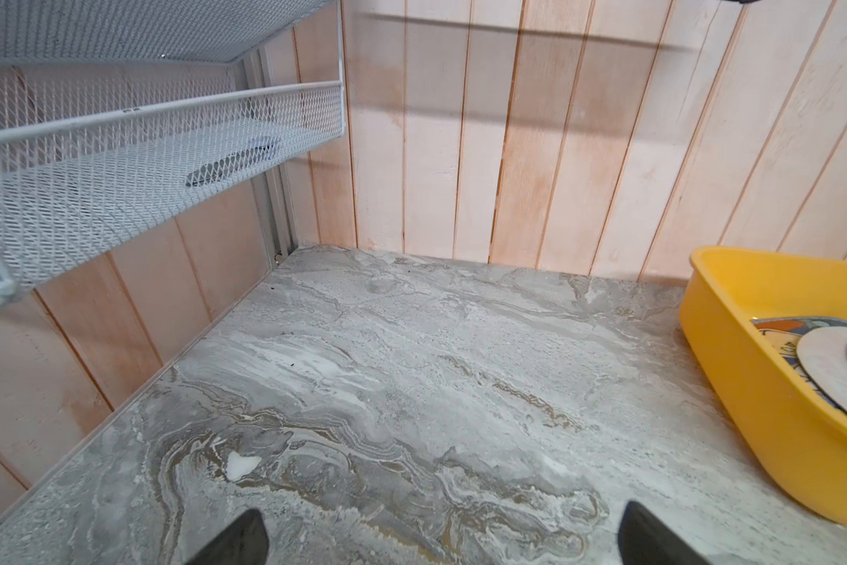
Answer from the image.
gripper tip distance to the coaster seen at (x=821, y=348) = 395 mm
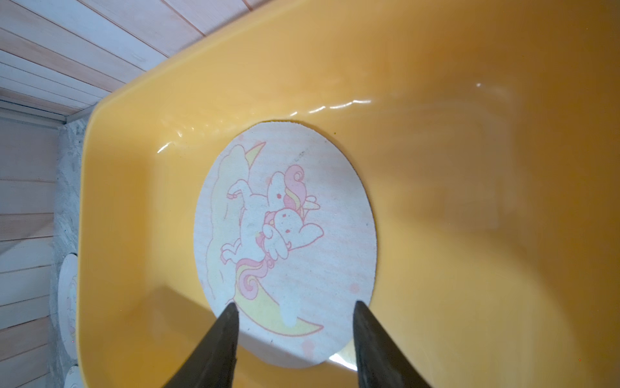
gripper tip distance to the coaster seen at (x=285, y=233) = 78 mm
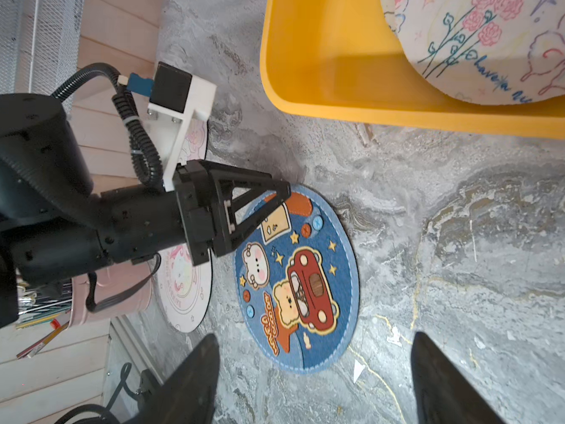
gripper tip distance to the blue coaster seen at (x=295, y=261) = 209 mm
